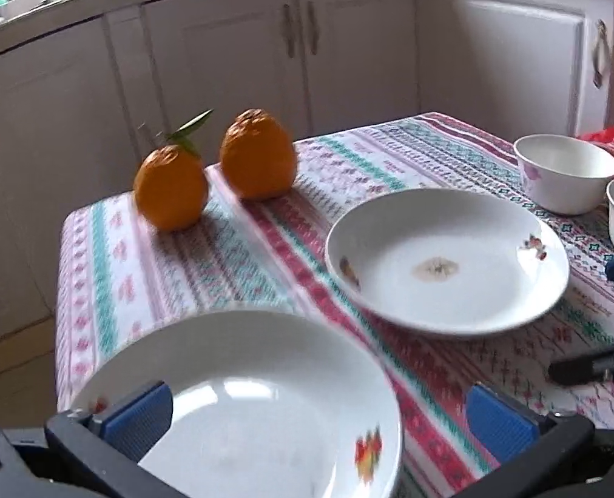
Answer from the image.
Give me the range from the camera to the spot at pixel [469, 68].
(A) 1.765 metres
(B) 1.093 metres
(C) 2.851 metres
(B) 1.093 metres

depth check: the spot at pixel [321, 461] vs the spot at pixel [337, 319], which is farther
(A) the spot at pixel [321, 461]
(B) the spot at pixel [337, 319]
(B) the spot at pixel [337, 319]

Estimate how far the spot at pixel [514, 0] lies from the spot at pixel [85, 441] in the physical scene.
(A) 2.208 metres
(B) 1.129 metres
(B) 1.129 metres

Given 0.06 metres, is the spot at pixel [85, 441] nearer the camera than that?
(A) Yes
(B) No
(B) No

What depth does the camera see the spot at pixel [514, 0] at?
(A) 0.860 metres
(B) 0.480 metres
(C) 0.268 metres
(A) 0.860 metres

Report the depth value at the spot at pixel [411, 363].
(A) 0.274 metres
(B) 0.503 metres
(A) 0.274 metres

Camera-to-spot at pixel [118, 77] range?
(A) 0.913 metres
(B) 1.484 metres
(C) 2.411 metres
(A) 0.913 metres

